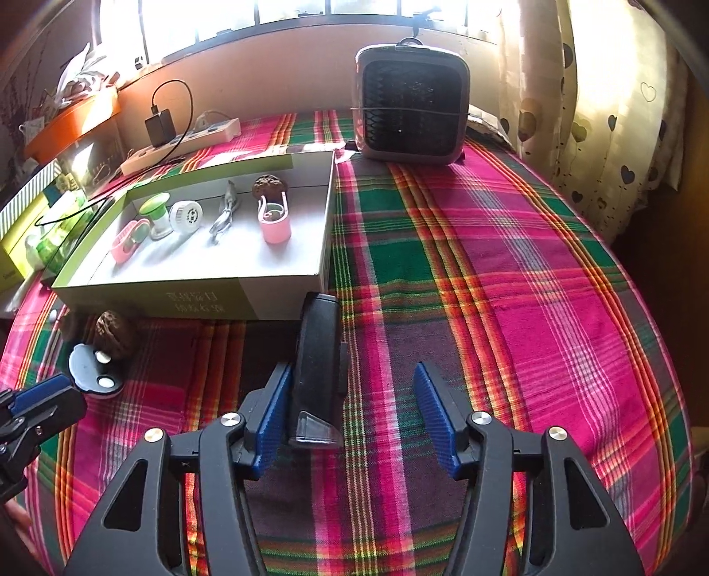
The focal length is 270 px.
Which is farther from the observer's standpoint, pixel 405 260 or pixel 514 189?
pixel 514 189

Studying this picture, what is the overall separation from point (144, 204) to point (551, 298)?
338 mm

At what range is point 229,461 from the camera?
0.192 ft

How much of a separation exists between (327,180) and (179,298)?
0.525 ft

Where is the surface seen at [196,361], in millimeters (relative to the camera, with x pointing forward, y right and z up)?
(130, -86, -35)

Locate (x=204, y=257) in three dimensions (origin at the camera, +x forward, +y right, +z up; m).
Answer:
(0.179, -0.110, 0.030)

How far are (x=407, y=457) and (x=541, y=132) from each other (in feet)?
1.449

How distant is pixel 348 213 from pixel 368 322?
0.332ft

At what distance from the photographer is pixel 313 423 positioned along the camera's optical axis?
0.091 m

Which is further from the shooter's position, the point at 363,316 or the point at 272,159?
the point at 272,159

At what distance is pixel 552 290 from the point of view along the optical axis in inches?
6.05

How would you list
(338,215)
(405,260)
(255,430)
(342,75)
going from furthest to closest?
1. (342,75)
2. (338,215)
3. (405,260)
4. (255,430)

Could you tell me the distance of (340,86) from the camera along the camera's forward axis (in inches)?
16.56

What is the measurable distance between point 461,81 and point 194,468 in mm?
319

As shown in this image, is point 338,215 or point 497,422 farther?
point 338,215

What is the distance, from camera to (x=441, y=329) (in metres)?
0.140

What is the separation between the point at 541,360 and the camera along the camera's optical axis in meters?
0.124

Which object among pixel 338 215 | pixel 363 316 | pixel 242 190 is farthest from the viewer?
pixel 242 190

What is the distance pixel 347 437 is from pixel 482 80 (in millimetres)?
652

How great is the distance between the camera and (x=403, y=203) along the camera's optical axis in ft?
0.703

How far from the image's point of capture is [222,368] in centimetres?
12.8

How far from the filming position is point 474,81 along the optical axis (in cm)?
39.3

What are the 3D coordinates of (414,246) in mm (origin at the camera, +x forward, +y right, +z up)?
(180, 42, 34)
